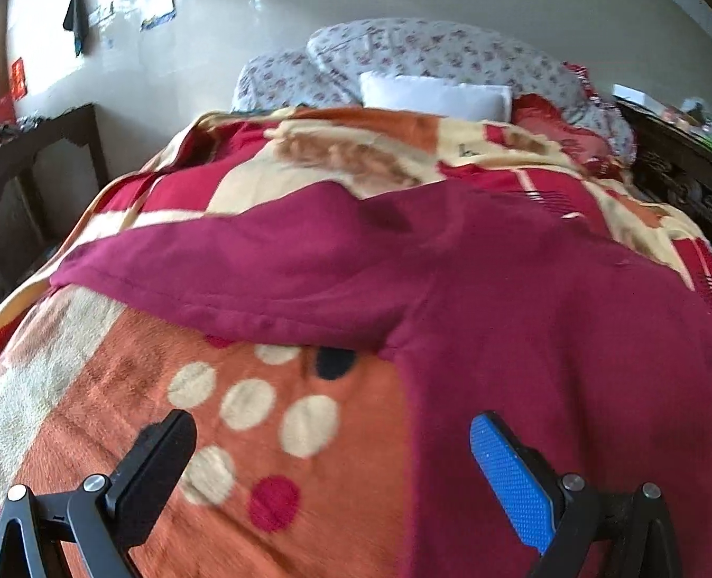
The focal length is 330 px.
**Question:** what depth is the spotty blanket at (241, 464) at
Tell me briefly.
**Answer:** Roughly 5.8 in.

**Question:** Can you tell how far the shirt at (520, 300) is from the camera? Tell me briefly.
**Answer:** Roughly 8.2 in.

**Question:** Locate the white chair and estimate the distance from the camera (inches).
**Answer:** I can't tell, because I don't see any white chair.

